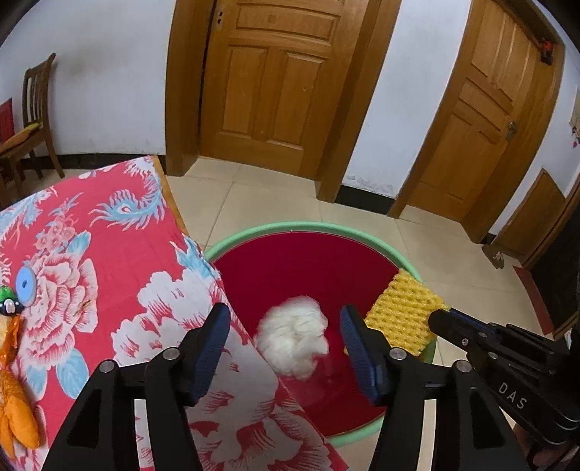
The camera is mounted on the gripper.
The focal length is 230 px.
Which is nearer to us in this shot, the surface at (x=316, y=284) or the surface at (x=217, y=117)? The surface at (x=316, y=284)
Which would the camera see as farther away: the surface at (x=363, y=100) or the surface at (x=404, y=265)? The surface at (x=363, y=100)
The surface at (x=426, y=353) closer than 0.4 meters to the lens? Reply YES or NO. YES
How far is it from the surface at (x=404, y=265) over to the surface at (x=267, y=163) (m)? Approx. 1.304 meters
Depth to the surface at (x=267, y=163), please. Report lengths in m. Approx. 1.417 meters
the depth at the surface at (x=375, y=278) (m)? Approx. 0.275 meters
